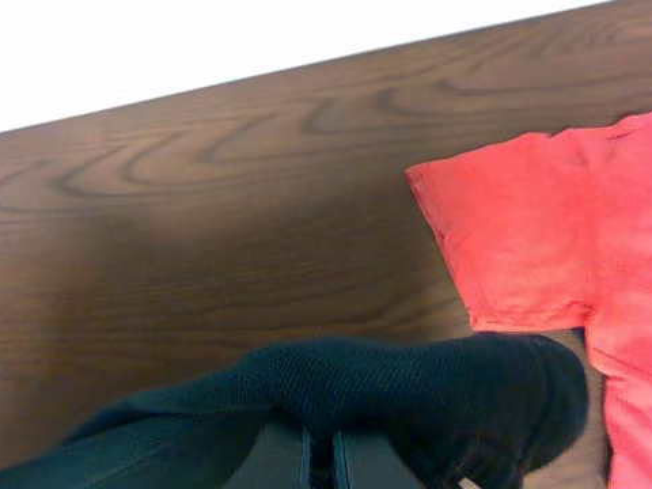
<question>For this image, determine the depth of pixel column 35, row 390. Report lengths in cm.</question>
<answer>49.4 cm</answer>
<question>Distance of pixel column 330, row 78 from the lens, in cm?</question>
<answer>55.4 cm</answer>
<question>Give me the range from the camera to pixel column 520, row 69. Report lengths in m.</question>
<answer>0.520 m</answer>
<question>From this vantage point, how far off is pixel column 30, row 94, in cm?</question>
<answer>55.1 cm</answer>
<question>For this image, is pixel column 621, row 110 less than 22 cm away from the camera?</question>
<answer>No</answer>
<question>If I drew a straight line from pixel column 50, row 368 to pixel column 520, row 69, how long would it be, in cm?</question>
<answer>64.9 cm</answer>
